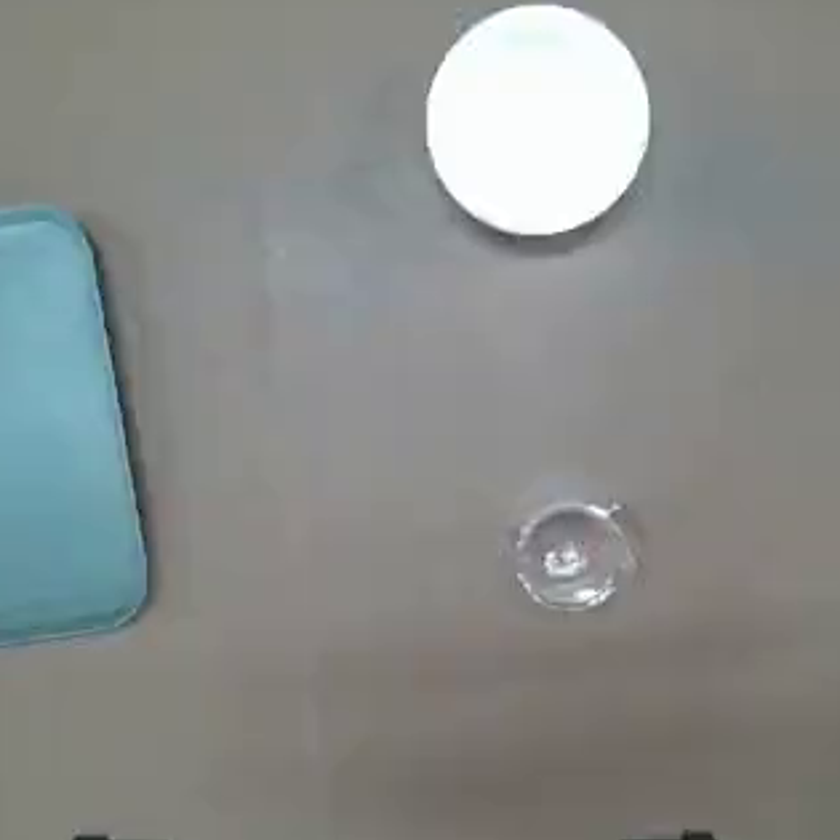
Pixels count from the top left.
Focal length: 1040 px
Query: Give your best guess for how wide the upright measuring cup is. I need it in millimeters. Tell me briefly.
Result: Measured across, the upright measuring cup comes to 72 mm.
